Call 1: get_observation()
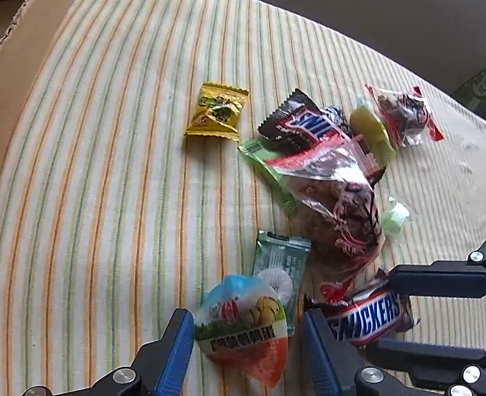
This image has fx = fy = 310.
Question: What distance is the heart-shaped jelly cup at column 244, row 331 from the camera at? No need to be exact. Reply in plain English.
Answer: Relative to the camera, the heart-shaped jelly cup at column 244, row 331 sits at a depth of 10 cm.

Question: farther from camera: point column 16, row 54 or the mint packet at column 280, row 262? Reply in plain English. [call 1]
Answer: Between the mint packet at column 280, row 262 and point column 16, row 54, the one that lies farther from the camera is the mint packet at column 280, row 262.

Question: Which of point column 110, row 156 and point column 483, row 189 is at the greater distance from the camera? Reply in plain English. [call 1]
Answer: Of point column 110, row 156 and point column 483, row 189, the camera is farther from point column 483, row 189.

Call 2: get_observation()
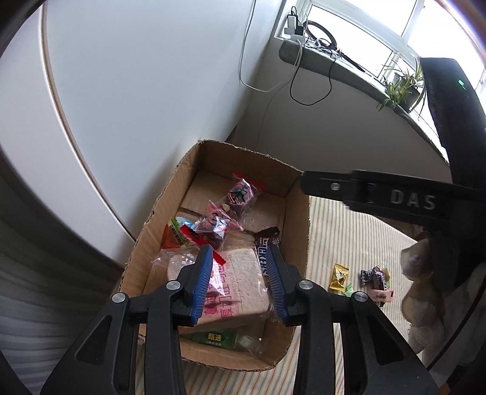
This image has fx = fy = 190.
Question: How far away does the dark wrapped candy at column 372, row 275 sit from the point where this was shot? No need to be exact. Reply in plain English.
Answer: The camera's distance to the dark wrapped candy at column 372, row 275 comes out to 24 cm.

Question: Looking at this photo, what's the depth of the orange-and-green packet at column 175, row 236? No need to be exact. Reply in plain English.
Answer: The orange-and-green packet at column 175, row 236 appears at a camera distance of 20 cm.

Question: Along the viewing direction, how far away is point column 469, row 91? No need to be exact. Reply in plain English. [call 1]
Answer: The depth of point column 469, row 91 is 72 cm.

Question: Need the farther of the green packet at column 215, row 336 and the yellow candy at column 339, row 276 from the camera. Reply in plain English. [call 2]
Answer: In terms of distance to the camera, between the green packet at column 215, row 336 and the yellow candy at column 339, row 276 the larger belongs to the yellow candy.

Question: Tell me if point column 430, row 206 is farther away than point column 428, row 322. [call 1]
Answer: Yes

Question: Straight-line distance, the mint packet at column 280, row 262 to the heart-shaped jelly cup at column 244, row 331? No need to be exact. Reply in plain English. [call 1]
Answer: Measured in 3D, the distance from the mint packet at column 280, row 262 to the heart-shaped jelly cup at column 244, row 331 is 4 cm.

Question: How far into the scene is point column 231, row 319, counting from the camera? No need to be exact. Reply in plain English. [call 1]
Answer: Point column 231, row 319 is at a depth of 11 cm.

